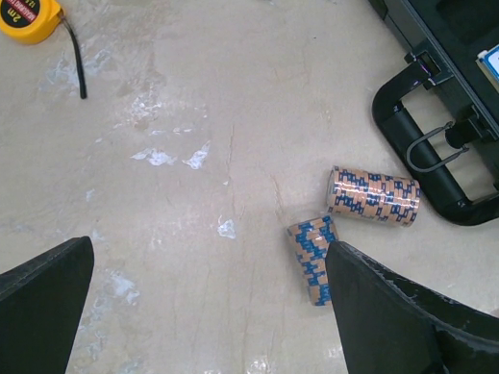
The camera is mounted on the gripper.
Centering the tool tip on the yellow tape measure calls for a sideways translation of 18.0 cm left.
Projected onto the approach axis, the distance from the fingertips to the yellow tape measure comes to 29.3 cm.
